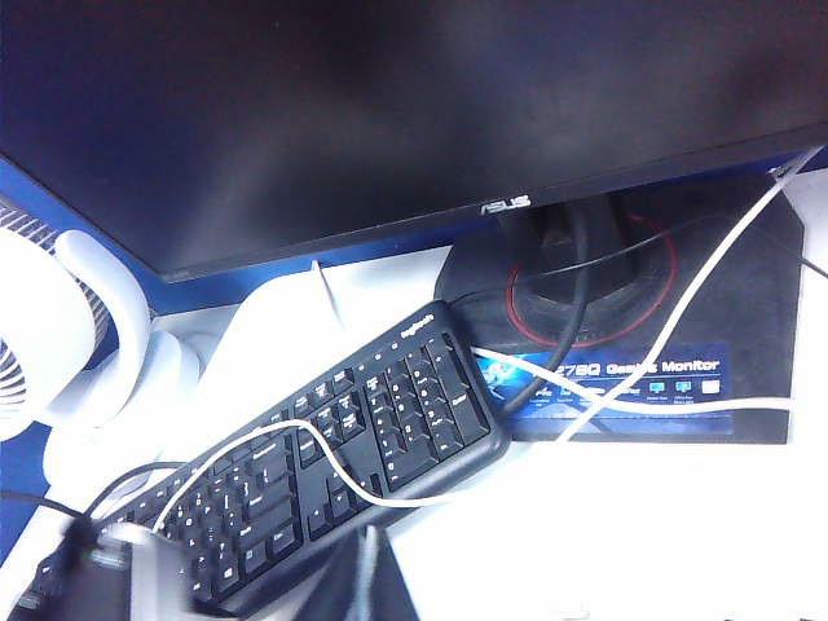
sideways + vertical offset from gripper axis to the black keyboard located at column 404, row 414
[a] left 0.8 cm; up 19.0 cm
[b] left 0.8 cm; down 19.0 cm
b
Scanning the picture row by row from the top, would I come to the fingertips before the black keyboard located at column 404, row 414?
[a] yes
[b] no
b
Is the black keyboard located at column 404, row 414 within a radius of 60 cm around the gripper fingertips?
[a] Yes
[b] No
a
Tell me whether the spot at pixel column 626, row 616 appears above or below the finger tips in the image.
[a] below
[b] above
a
